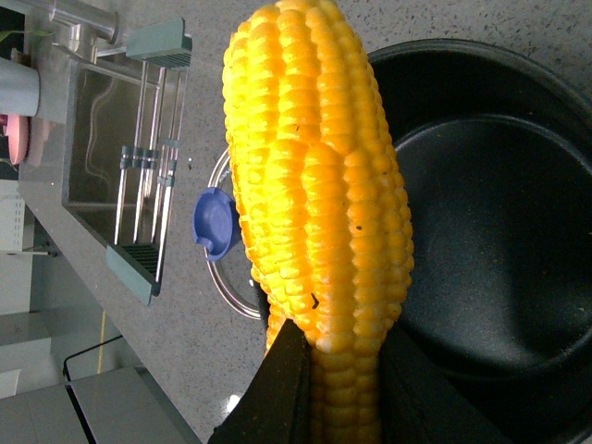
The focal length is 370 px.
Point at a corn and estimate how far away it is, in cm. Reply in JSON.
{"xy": [317, 180], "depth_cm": 7.9}
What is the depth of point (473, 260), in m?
0.201
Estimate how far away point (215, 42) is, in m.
0.395
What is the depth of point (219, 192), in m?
0.309
